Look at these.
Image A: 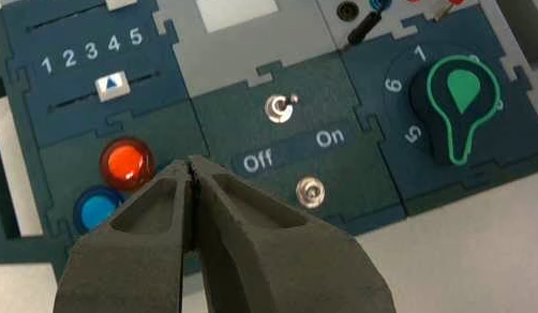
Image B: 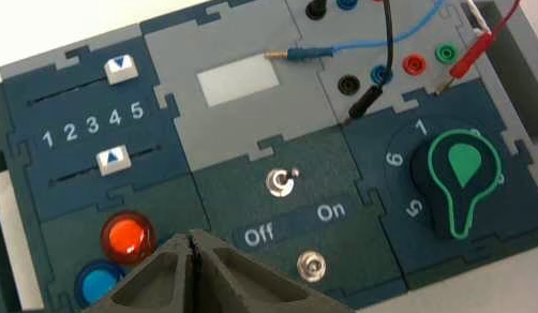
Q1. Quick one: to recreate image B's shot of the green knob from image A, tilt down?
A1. No

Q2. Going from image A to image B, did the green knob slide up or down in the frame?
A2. Down

